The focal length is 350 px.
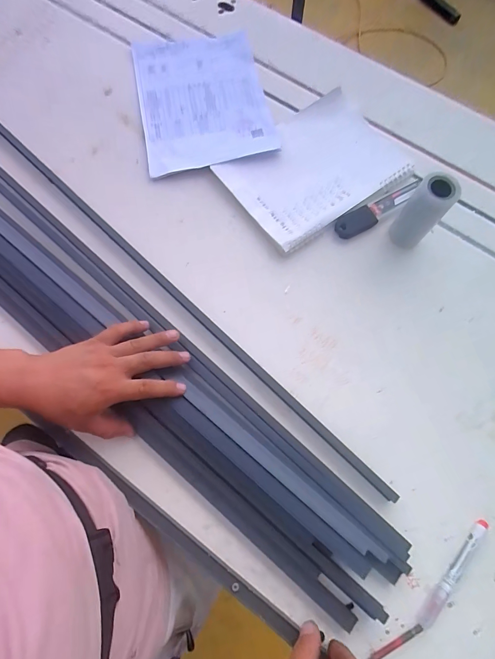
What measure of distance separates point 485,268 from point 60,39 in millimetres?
848

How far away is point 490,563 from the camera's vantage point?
15.45 inches

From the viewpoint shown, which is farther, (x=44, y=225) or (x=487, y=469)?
(x=44, y=225)

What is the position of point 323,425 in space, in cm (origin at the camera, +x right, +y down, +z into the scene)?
(9.5, 12.2, 43.8)

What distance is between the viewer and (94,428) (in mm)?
392

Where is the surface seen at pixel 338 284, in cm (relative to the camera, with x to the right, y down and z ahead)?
(12.9, -6.4, 49.3)

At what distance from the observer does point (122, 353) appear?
0.397m

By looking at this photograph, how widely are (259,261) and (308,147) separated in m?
0.210

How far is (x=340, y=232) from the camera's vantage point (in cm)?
50.5

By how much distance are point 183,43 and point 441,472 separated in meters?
0.760

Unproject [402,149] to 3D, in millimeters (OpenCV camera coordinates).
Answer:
(250, -293, 562)

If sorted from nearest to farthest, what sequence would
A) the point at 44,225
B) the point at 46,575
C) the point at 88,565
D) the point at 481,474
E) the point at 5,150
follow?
the point at 46,575
the point at 88,565
the point at 481,474
the point at 44,225
the point at 5,150

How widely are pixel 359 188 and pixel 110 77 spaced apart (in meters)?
0.557

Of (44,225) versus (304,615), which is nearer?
(304,615)

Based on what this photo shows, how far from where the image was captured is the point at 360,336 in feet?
1.548

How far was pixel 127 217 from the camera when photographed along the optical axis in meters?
0.579

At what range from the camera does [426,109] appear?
23.58 inches

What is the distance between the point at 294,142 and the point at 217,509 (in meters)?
0.536

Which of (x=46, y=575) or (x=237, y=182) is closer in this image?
(x=46, y=575)

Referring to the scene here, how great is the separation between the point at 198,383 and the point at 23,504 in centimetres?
20.6

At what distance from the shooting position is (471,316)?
478 millimetres

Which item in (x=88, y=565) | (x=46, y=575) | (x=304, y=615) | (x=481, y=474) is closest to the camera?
(x=46, y=575)

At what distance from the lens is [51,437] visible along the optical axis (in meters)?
0.404
